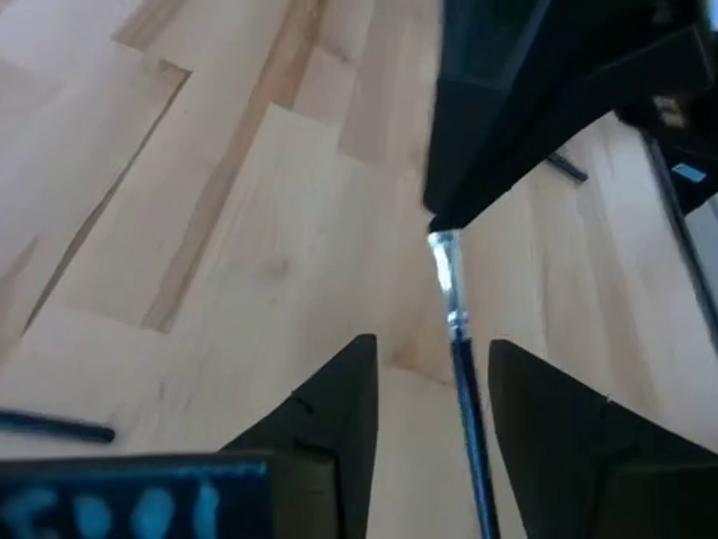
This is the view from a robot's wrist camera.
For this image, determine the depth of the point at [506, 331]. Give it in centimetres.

24.1 centimetres

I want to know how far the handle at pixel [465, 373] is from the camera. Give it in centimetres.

12.7 centimetres

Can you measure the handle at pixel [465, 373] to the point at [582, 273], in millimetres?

200 millimetres

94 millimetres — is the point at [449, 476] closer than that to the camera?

no

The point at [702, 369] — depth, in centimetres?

27.8 centimetres

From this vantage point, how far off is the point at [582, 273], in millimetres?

291 millimetres

